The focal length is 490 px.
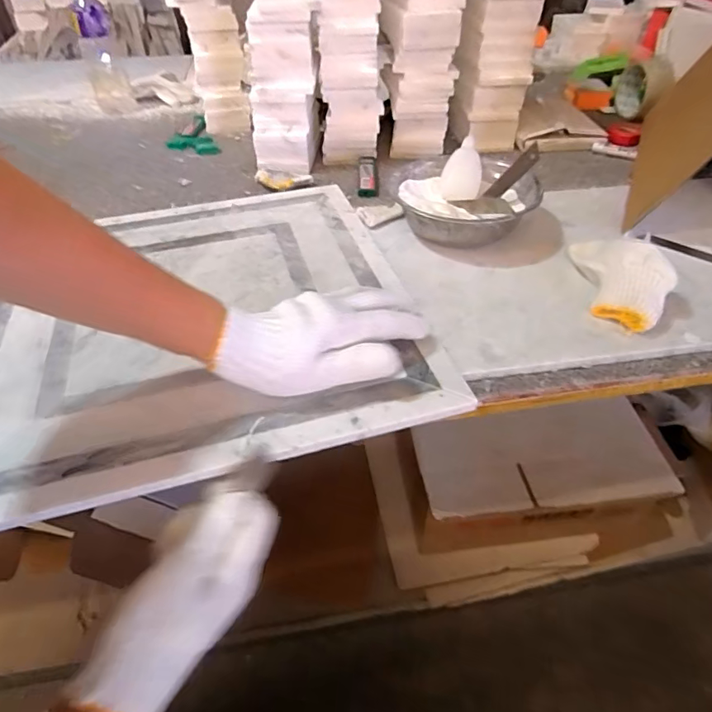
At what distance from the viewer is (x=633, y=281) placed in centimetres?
43.9

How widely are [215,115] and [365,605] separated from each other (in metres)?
0.887

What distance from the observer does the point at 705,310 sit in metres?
0.457

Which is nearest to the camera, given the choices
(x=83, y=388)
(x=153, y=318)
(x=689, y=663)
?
(x=153, y=318)

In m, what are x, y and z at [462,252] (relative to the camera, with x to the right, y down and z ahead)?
(0.116, -0.114, 0.539)

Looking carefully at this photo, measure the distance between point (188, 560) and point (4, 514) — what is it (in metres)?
0.120

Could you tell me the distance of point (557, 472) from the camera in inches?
31.55

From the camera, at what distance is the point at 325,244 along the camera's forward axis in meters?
0.536

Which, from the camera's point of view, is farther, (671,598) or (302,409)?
(671,598)

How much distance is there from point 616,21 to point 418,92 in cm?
76.1

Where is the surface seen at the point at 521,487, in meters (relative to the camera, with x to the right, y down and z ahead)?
(0.259, 0.206, 0.768)

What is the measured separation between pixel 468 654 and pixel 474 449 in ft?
1.562

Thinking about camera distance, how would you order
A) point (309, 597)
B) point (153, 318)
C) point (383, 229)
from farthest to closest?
1. point (309, 597)
2. point (383, 229)
3. point (153, 318)

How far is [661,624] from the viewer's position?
100.4 centimetres

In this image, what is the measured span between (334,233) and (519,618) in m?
0.918

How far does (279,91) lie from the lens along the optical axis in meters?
0.649

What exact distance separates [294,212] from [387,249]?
5.29 inches

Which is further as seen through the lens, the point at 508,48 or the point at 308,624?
the point at 308,624

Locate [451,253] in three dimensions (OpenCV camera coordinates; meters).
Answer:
(0.105, -0.113, 0.540)

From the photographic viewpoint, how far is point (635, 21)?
1108 mm

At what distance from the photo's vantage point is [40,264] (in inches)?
10.73

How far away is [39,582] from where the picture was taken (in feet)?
3.000

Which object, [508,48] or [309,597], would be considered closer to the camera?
[508,48]
